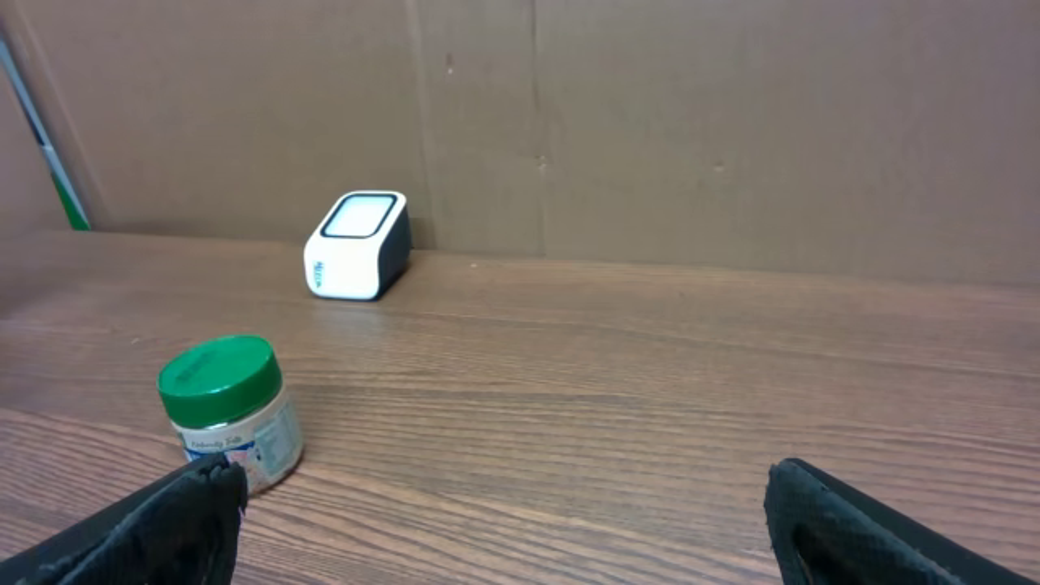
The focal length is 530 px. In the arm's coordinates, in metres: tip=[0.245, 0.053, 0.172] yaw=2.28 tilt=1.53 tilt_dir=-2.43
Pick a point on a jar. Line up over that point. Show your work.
Jar: at (221, 392)
Spot straight below the gripper: below the picture
Gap right in the picture ~ -0.174 m
Gap up in the picture ~ 0.168 m
Picture right, in the arm's axes = (cos(yaw), sin(yaw)) = (cos(2.28), sin(2.28)) = (-0.651, 0.759)
Picture up, in the arm's axes = (-sin(yaw), cos(yaw)) = (-0.759, -0.651)
Move = gap right * picture right + gap up * picture up = -0.174 * (-0.651, 0.759) + 0.168 * (-0.759, -0.651) = (-0.014, -0.241) m
Goal = tip + move = (0.245, 0.053) + (-0.014, -0.241) = (0.231, -0.188) m
Length of the move = sqrt((-0.014)**2 + (-0.241)**2) = 0.241 m
Lined up before moving (within 0.02 m)? 0.241 >= 0.02, so no
